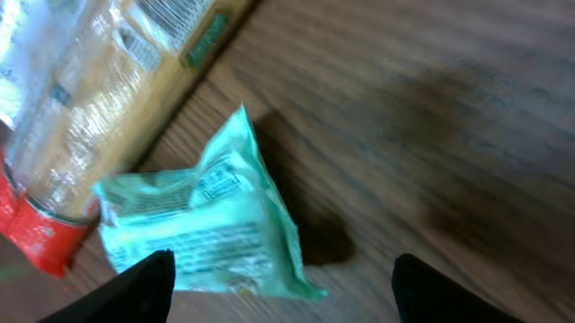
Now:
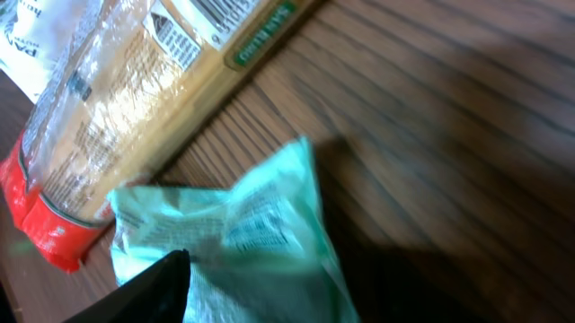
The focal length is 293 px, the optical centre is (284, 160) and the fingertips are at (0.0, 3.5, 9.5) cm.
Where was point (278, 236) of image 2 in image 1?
[232, 178]
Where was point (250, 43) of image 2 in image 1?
[198, 45]
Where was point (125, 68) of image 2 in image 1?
[99, 74]
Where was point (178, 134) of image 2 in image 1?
[149, 126]
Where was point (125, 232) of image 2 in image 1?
[113, 210]
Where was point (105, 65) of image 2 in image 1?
[82, 73]
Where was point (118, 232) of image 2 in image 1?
[106, 213]
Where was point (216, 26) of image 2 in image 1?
[170, 33]
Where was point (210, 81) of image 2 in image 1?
[170, 79]
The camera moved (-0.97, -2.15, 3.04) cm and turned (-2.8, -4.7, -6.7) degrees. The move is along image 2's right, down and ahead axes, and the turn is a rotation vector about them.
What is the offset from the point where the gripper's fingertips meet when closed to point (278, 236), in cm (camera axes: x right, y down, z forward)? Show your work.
Same point in image 1: (232, 178)
Lens distortion: small
Corrected for the turn = (232, 178) rotated by (2.8, 4.7, 6.7) degrees = (256, 159)
Parallax in y = 159 - 236 = -77 px
Pixels from centre = 159 - 160 = -1 px
Depth = (focal length * move down - pixels from centre * move ahead) / parallax = (293 * (-2.15) - (-1) * 3.04) / (-77) = (-629.95 - (-3.04)) / (-77) = -626.91 / (-77) = 8.1 cm
Right of the camera = (x - centre x) * depth / focal length = (278 - 284) * 8.1 / 293 = -0.2 cm
Down from the camera = (y - centre y) * depth / focal length = (236 - 160) * 8.1 / 293 = 2.1 cm
Offset = (right, down, depth) - fingertips = (-0.2, 2.1, 8.1) - (0.0, 3.5, 9.5) = (-0.2, -1.4, -1.4) cm
Would closing now pinch that exact spot? maybe
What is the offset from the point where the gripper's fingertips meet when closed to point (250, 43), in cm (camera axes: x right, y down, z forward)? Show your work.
Same point in image 1: (198, 45)
Lens distortion: small
Corrected for the turn = (198, 45) rotated by (2.8, 4.7, 6.7) degrees = (237, 23)
Parallax in y = 23 - 43 = -20 px
Pixels from centre = 23 - 160 = -137 px
Depth = (focal length * move down - pixels from centre * move ahead) / parallax = (293 * (-2.15) - (-137) * 3.04) / (-20) = (-629.95 - (-416.48)) / (-20) = -213.47 / (-20) = 10.7 cm
Right of the camera = (x - centre x) * depth / focal length = (250 - 284) * 10.7 / 293 = -1.2 cm
Down from the camera = (y - centre y) * depth / focal length = (43 - 160) * 10.7 / 293 = -4.3 cm
Offset = (right, down, depth) - fingertips = (-1.2, -4.3, 10.7) - (0.0, 3.5, 9.5) = (-1.2, -7.8, 1.2) cm
Would closing now pinch that exact spot? no
